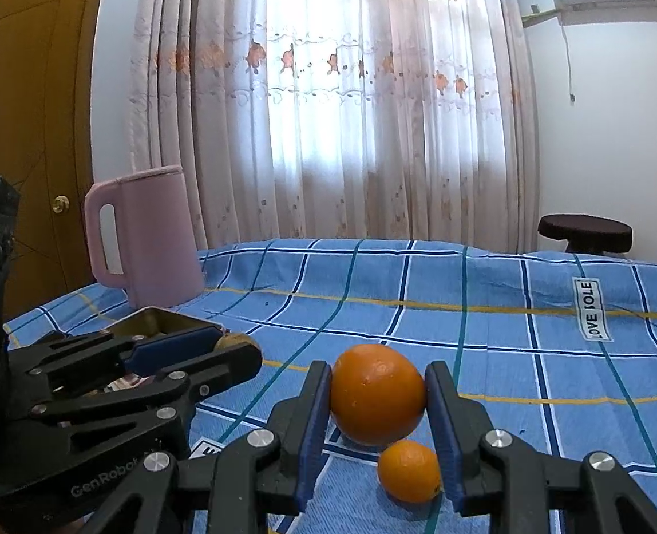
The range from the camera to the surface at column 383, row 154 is 4.8 feet.
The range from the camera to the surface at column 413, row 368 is 0.4 feet.
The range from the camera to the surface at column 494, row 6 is 5.4 feet.
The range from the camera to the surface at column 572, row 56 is 5.5 feet.
